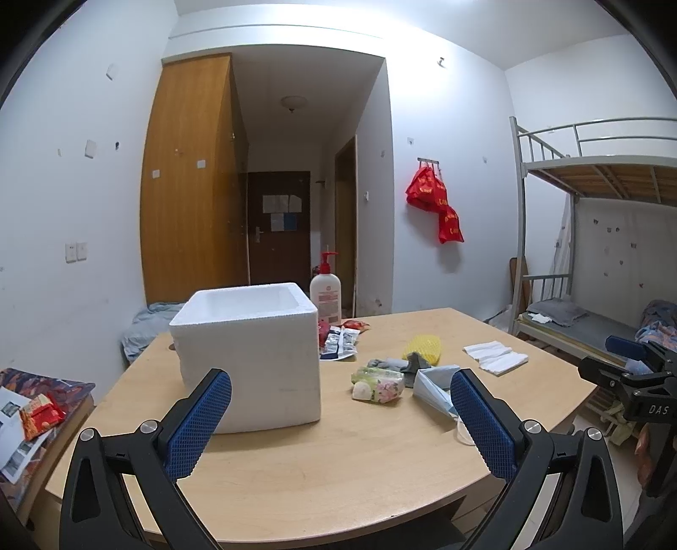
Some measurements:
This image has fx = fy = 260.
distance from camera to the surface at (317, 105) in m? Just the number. 2.48
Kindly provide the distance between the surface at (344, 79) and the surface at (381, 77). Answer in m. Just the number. 0.48
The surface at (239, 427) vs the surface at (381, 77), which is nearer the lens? surface at (239, 427)
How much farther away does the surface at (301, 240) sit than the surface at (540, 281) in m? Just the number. 2.32
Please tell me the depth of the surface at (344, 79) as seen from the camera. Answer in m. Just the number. 1.90
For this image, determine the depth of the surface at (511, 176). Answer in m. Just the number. 2.01
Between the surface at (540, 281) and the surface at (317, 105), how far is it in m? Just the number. 3.07
